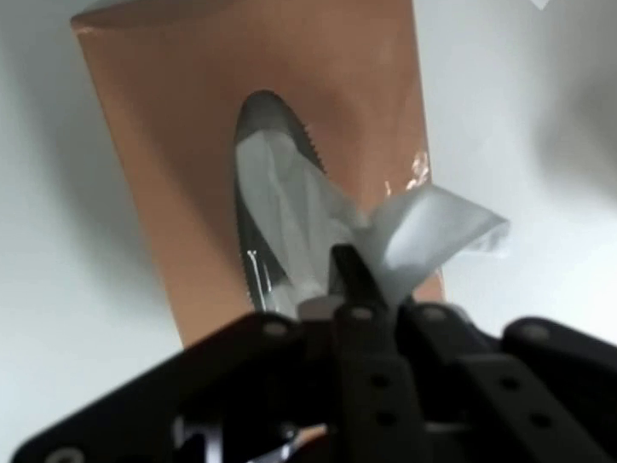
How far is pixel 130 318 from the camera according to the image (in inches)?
15.99

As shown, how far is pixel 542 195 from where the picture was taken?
386mm

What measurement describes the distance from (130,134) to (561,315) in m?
0.318

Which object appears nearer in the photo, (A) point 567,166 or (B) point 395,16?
(B) point 395,16

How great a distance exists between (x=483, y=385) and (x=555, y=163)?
0.306 meters

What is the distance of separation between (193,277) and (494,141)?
0.201 metres

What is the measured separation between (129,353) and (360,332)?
0.330m

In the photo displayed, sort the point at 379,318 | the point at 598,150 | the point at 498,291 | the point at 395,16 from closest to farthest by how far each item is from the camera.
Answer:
1. the point at 379,318
2. the point at 395,16
3. the point at 598,150
4. the point at 498,291

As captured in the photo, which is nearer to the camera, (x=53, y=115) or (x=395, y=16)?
(x=395, y=16)

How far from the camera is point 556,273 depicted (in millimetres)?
412

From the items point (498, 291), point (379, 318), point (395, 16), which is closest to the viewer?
point (379, 318)

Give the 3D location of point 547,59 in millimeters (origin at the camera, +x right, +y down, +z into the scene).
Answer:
(128, -93, 348)

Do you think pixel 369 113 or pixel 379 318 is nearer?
pixel 379 318

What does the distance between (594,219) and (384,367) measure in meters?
0.335

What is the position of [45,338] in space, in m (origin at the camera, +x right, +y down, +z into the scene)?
(-0.177, 0.072, 0.409)

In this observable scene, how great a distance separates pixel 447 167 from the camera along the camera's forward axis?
1.221 feet

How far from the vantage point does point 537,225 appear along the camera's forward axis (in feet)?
1.296

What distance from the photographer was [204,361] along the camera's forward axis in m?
0.108

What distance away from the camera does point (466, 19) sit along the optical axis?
0.335 metres

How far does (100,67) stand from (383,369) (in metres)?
0.162

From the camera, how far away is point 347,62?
22.0 cm

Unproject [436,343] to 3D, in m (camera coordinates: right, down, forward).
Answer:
(0.024, 0.021, 0.120)

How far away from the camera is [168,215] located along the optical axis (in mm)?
246
